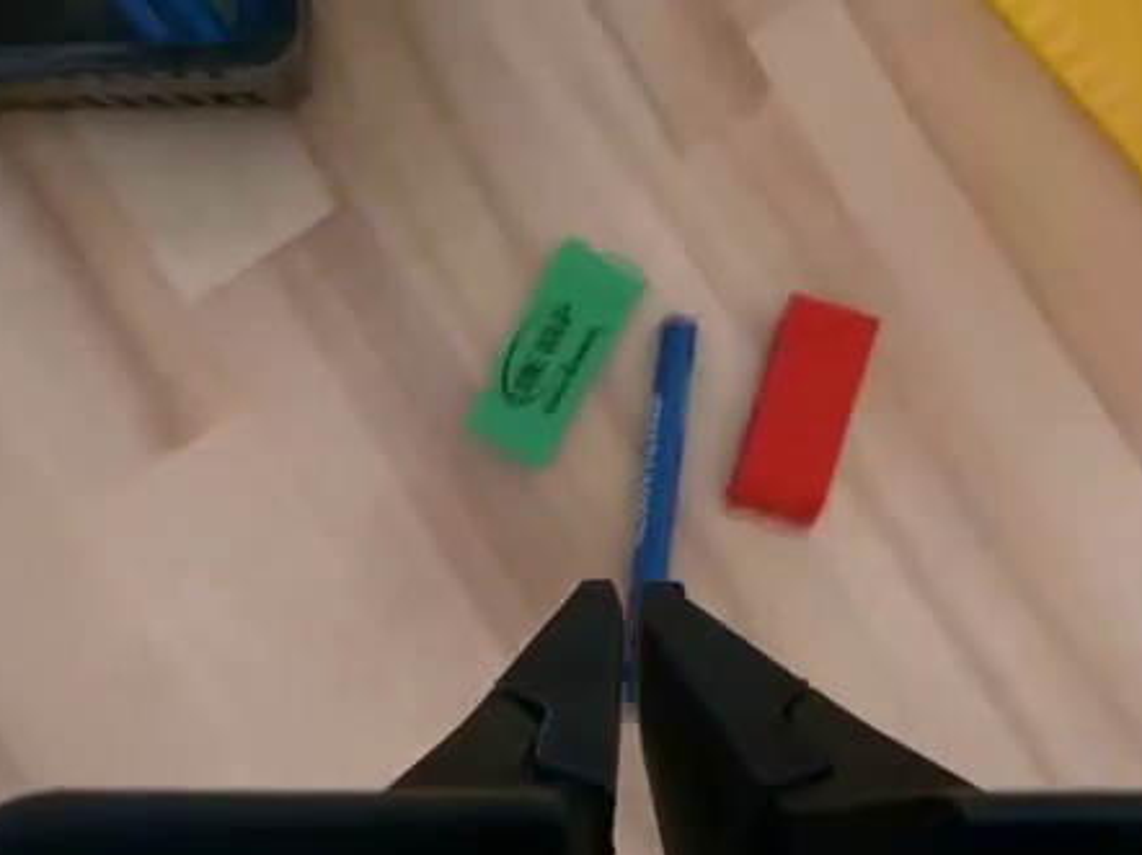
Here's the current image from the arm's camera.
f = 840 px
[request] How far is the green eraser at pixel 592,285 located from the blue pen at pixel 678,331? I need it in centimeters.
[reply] 2 cm
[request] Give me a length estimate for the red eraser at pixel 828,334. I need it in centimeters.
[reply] 5 cm
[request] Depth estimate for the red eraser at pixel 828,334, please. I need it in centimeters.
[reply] 18 cm
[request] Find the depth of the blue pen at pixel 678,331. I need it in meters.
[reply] 0.19 m
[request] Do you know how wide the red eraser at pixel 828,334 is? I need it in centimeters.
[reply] 2 cm
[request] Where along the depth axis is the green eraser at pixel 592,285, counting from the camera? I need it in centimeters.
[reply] 18 cm
